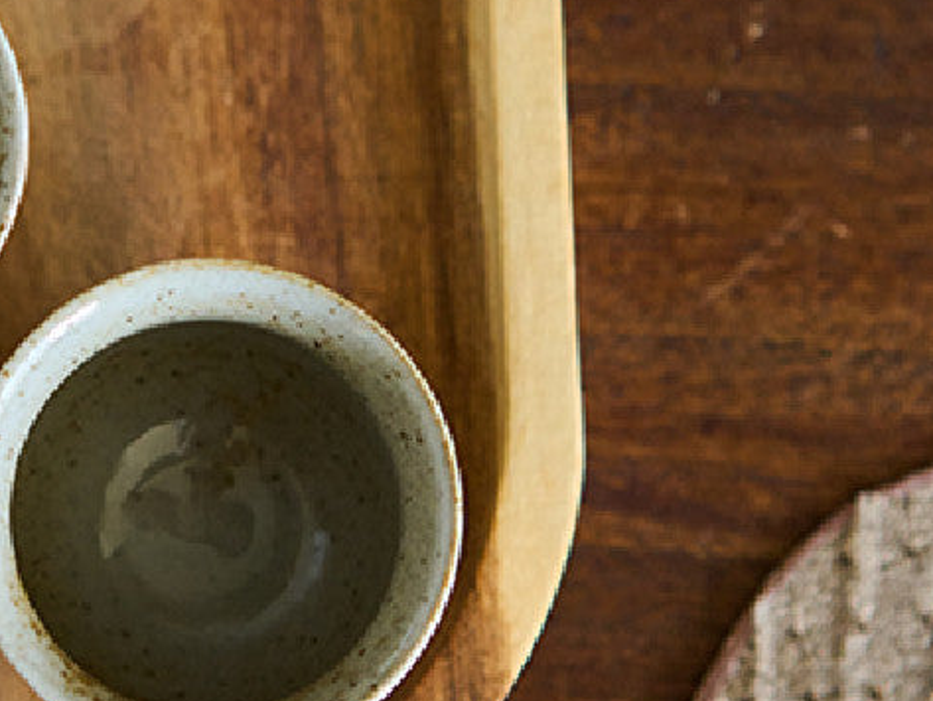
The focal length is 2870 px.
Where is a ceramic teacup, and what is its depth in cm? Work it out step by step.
Location: (210, 510)
Endpoints: (44, 324), (379, 700)
Apparent size = sqrt((379 - 44)^2 + (700 - 324)^2) = 504 px
Real size ≈ 5.3 cm
Distance = focal length * real size / apparent size = 2870 * 5.3 / 504 = 30.2 cm
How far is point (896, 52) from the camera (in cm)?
33.2
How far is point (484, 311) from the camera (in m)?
0.314
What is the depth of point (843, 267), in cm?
33.1
